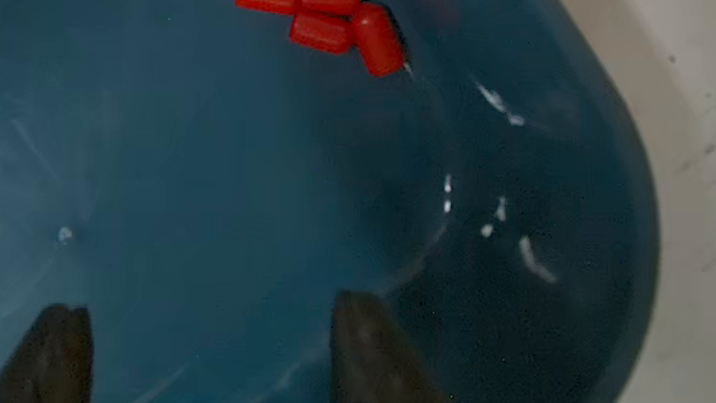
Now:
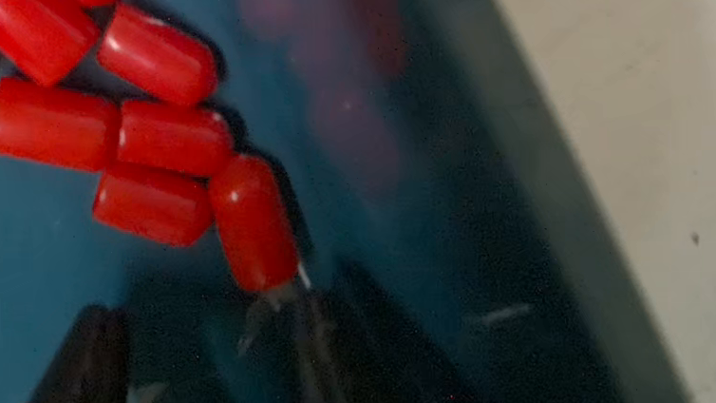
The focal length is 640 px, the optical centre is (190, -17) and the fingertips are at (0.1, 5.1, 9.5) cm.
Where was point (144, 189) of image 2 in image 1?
[316, 21]
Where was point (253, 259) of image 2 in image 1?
[378, 58]
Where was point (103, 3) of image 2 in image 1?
out of view
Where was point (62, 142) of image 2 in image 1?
out of view
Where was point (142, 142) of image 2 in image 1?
out of view
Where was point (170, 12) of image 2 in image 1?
out of view
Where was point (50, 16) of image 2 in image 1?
out of view
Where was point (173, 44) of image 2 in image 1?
out of view
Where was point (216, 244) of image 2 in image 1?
[357, 51]
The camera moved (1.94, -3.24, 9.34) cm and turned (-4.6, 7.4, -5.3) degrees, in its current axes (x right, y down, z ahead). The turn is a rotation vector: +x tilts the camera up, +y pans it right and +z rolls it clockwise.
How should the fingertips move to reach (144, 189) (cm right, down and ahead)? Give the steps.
Same point in image 1: (316, 21)
Lens distortion: small
Without the rotation = (316, 21) rotated by (4.6, -7.4, 5.3) degrees = (230, -23)
Parallax in y = -23 - 189 = -212 px
Pixels from centre = -23 - (-17) = -6 px
Depth = (focal length * move down - pixels from centre * move ahead) / parallax = (640 * (-3.24) - (-6) * 9.34) / (-212) = (-2073.6 - (-56.04)) / (-212) = -2017.56 / (-212) = 9.5 cm
Right of the camera: about -0.7 cm
Down from the camera: about 2.9 cm
From the fingertips = (right, down, depth) - fingertips = (-0.7, 2.9, 9.5) - (0.1, 5.1, 9.5) = (-0.8, -2.2, 0.0) cm
Between the fingers? no
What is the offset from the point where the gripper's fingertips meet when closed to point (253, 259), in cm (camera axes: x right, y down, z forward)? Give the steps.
Same point in image 1: (378, 58)
Lens distortion: small
Without the rotation = (378, 58) rotated by (4.6, -7.4, 5.3) degrees = (285, 18)
Parallax in y = 18 - 259 = -241 px
Pixels from centre = 18 - (-17) = 35 px
Depth = (focal length * move down - pixels from centre * move ahead) / parallax = (640 * (-3.24) - 35 * 9.34) / (-241) = (-2073.6 - 326.9) / (-241) = -2400.5 / (-241) = 10.0 cm
Right of the camera: about 1.0 cm
Down from the camera: about 4.0 cm
From the fingertips = (right, down, depth) - fingertips = (1.0, 4.0, 10.0) - (0.1, 5.1, 9.5) = (0.9, -1.1, 0.5) cm
Between the fingers? maybe
